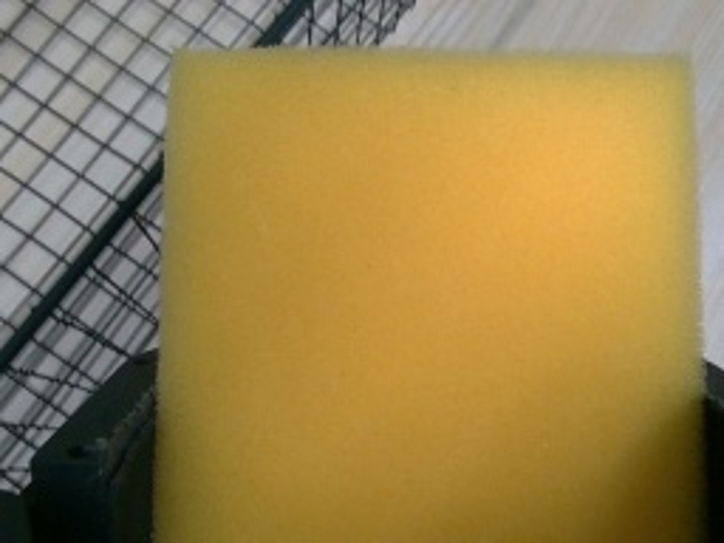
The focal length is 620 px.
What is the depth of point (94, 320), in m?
0.194
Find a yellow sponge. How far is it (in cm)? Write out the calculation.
Pixel: (431, 369)
Edges: (159, 364), (699, 364)
Span in the image = 699 - 159 = 540 px
True span: about 6.9 cm
Depth = focal length * true span / span in the image = 620 * 6.9 / 540 = 7.9 cm
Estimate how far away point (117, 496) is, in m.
0.068
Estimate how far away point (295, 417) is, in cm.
7.6
